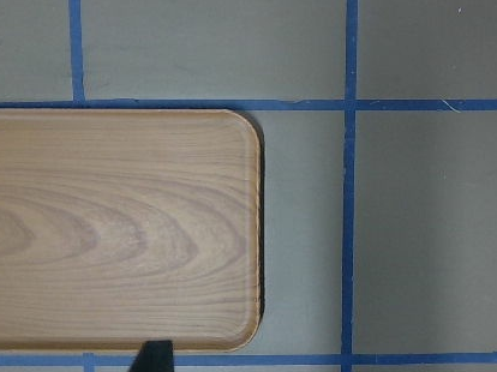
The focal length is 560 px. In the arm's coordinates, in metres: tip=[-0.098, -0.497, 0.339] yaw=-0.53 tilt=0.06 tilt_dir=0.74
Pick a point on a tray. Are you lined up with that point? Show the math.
Tray: at (99, 229)
Going straight down, the gripper lands at: (306, 194)
Offset right in the picture ≈ -0.189 m
Offset up in the picture ≈ -0.029 m
Picture right, in the arm's axes = (cos(yaw), sin(yaw)) = (cos(-0.53), sin(-0.53)) = (0.863, -0.506)
Picture up, in the arm's axes = (-sin(yaw), cos(yaw)) = (0.506, 0.863)
Move = offset right × picture right + offset up × picture up = -0.189 × (0.863, -0.506) + (-0.029) × (0.506, 0.863) = (-0.178, 0.071) m
Target = tip + move = (-0.098, -0.497) + (-0.178, 0.071) = (-0.276, -0.426) m
Length of the move = √((-0.178)² + 0.071²) = 0.192 m
Lined up (within 0.02 m)? 0.192 ≥ 0.02, so no
